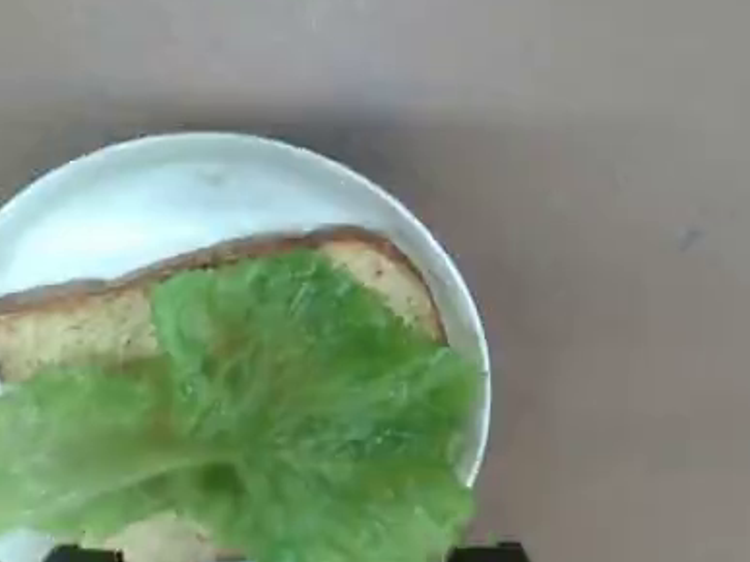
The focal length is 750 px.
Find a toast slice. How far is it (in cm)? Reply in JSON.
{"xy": [82, 320], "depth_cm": 23.1}
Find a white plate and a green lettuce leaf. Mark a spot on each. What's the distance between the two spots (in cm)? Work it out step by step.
White plate: at (142, 200), depth ≈ 23.9 cm
Green lettuce leaf: at (297, 421), depth ≈ 22.7 cm
Gap in the image plane ≈ 8.5 cm
Depth gap = 23.9 − 22.7 = 1.2 cm
Straight-line distance = √(gap in the image plane² + depth gap²) = √(8.5² + 1.2²) = 8.6 cm
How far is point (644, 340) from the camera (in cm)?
27.3
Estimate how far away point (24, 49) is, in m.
0.23
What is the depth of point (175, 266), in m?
0.23
